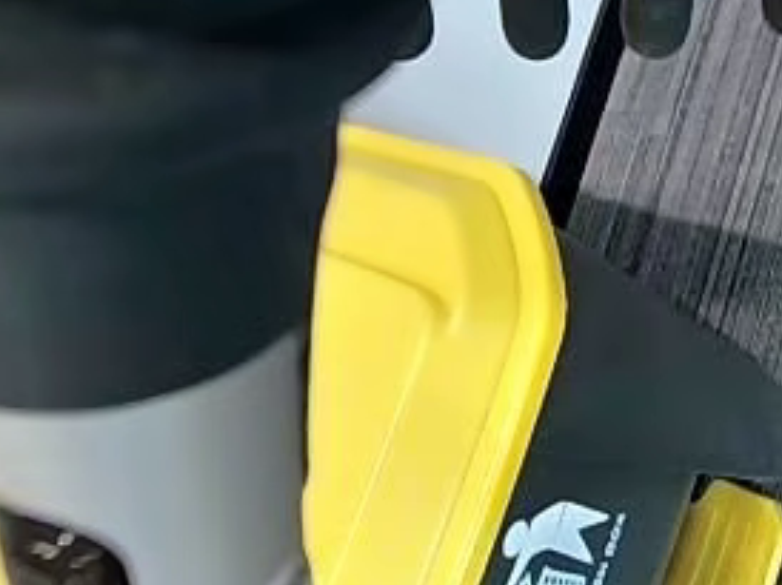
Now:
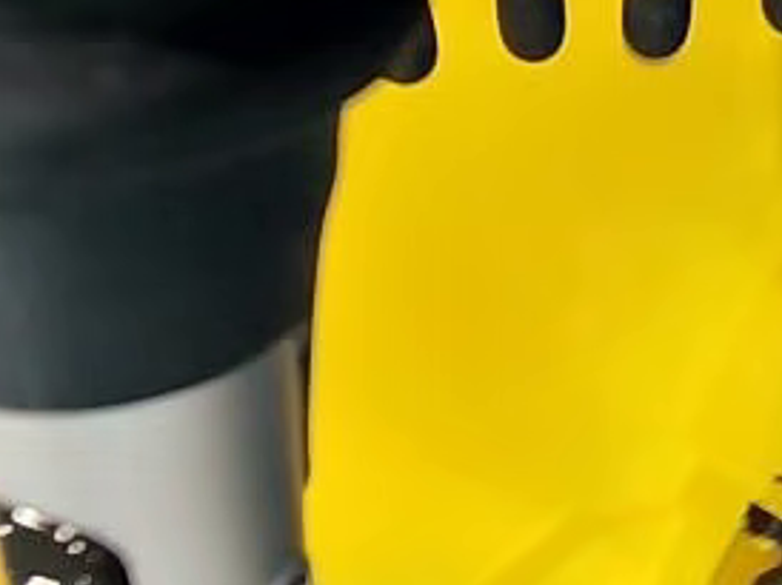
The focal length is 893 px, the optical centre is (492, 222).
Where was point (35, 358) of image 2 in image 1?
on the gripper
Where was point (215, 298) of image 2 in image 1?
on the gripper
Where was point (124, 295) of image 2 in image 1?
on the gripper
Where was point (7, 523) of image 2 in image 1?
on the gripper
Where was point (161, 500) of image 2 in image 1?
on the gripper
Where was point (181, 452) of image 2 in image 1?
on the gripper
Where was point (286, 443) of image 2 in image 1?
on the gripper
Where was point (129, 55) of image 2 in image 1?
on the gripper
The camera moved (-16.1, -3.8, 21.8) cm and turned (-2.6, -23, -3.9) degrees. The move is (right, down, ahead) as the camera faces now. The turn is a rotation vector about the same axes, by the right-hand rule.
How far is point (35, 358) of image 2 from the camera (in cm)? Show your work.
Match in image 1: it moves with the camera, so can't triangulate
Depth by eye ≈ 6.2 cm
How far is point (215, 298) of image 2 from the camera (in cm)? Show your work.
Match in image 1: it moves with the camera, so can't triangulate
Depth by eye ≈ 6.2 cm
